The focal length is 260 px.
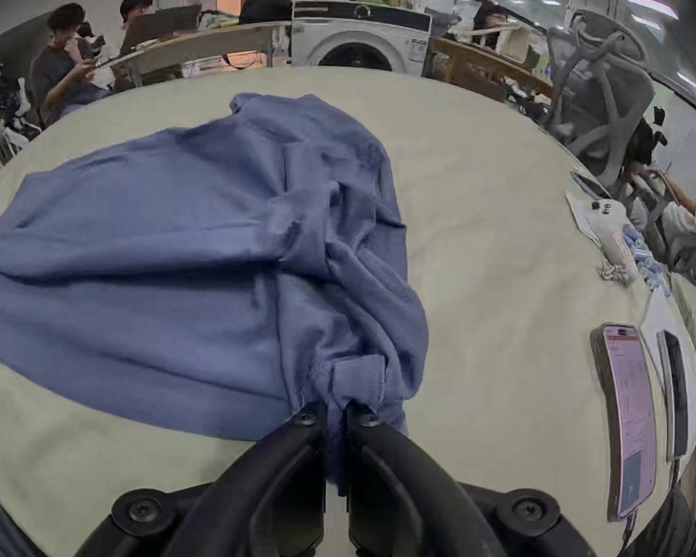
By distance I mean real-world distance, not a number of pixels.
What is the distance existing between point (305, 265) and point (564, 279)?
0.220 metres

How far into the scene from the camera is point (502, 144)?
0.359 metres

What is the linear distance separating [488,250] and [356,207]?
11.2cm

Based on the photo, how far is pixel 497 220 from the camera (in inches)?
8.47

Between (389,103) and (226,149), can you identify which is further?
(389,103)

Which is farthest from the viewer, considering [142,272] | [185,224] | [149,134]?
[149,134]

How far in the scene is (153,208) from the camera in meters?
0.167

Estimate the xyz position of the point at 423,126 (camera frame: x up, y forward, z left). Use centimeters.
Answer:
(22.2, 33.6, -11.2)

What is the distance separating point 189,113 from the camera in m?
0.329

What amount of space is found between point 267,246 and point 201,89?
2.019 ft

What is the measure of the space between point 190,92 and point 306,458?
0.701 meters

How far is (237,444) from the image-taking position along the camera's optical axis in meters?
0.094

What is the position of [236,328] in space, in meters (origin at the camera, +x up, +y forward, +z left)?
(-0.024, 0.120, 0.054)

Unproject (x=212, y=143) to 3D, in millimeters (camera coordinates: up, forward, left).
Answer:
(123, 197, 120)

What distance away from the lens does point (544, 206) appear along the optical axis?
9.94 inches

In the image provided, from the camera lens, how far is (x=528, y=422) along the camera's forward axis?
114 mm

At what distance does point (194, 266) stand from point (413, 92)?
606 millimetres

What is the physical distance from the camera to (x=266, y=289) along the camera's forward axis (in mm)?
132

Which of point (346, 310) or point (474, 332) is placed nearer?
point (346, 310)

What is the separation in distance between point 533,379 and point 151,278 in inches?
9.54

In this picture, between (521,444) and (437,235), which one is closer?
(521,444)

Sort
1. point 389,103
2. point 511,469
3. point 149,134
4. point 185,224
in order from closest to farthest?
point 511,469 < point 185,224 < point 149,134 < point 389,103

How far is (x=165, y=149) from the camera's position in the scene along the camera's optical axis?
0.214 meters
